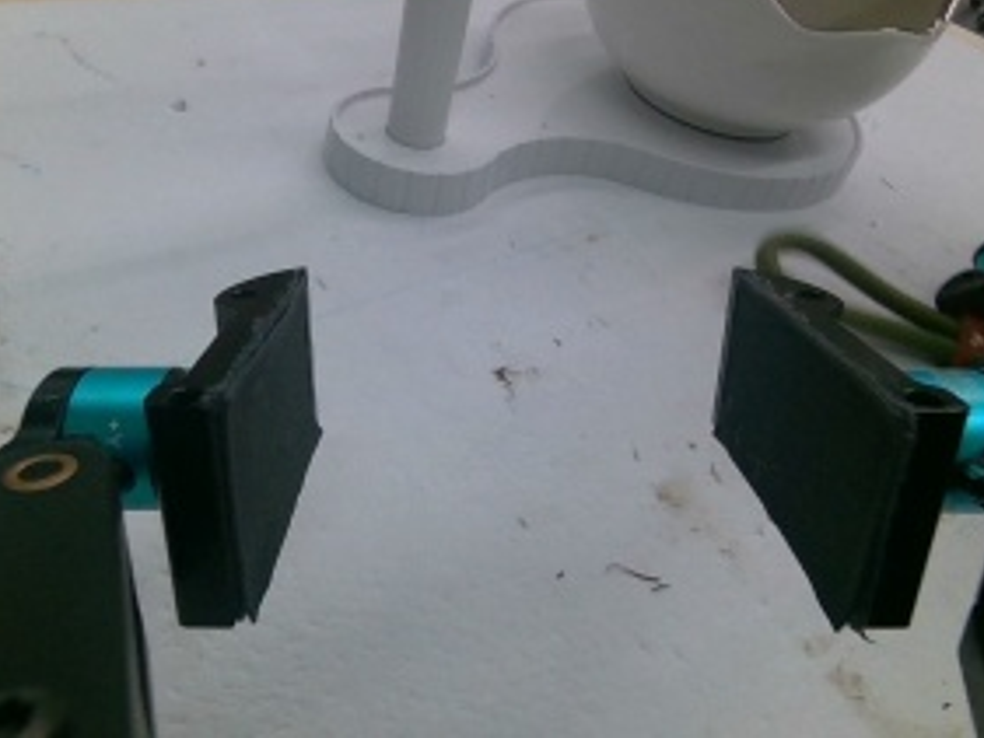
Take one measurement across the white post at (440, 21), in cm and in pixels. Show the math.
Actual span ~ 1.9 cm
Endpoints: (405, 15), (467, 26)
Span in the image = sqrt((467 - 405)**2 + (26 - 15)**2) = 63 px
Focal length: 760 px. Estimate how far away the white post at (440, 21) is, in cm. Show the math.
Depth = focal length * actual span / span in the image = 760 * 1.9 / 63 = 22.9 cm
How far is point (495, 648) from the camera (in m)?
0.149
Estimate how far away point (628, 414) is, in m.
0.203
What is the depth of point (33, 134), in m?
0.242
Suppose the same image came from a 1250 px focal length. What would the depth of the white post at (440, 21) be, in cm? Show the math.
Depth = focal length * actual span / span in the image = 1250 * 1.9 / 63 = 37.7 cm
